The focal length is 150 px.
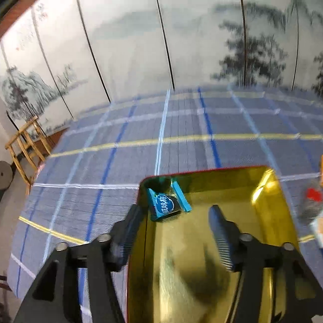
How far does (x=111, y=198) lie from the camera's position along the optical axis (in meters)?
0.24

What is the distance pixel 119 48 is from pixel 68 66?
45.1 cm

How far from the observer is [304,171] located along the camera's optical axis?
0.609 feet

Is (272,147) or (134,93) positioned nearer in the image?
(272,147)

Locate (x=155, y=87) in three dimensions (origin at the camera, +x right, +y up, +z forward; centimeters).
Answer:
(-5.0, 51.7, 97.3)

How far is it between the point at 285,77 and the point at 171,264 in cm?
132.3

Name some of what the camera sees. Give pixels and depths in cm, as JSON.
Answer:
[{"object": "small blue-wrapped candy", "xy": [168, 204], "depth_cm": 18.2}]

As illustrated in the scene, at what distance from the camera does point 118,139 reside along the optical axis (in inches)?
13.86

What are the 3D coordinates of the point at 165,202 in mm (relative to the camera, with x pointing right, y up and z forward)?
(4, -50, 183)

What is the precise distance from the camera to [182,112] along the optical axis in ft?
1.23

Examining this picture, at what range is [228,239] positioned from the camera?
0.229ft

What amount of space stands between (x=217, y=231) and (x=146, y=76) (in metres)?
1.05

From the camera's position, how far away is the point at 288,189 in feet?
0.58

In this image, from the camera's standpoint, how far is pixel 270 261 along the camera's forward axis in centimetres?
5.2

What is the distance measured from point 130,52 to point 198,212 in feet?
3.30

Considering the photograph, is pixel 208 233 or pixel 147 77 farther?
pixel 147 77

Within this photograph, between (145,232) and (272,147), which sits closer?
(145,232)

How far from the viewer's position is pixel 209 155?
25.9 centimetres
